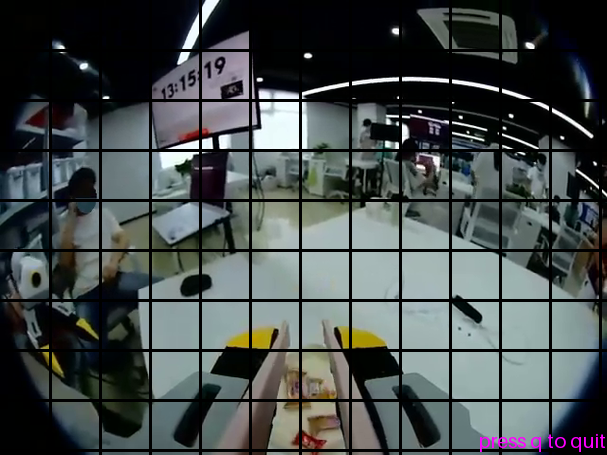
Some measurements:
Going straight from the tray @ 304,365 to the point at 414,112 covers 268 inches.
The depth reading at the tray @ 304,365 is 12 inches.
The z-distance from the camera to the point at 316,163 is 150 inches.
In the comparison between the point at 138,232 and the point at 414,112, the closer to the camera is the point at 138,232.
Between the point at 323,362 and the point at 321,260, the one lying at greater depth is the point at 321,260.
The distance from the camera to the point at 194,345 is 13 inches.
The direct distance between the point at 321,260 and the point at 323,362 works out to 14 inches.
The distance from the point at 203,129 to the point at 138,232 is 137 inches.
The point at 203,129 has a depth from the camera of 23 inches.
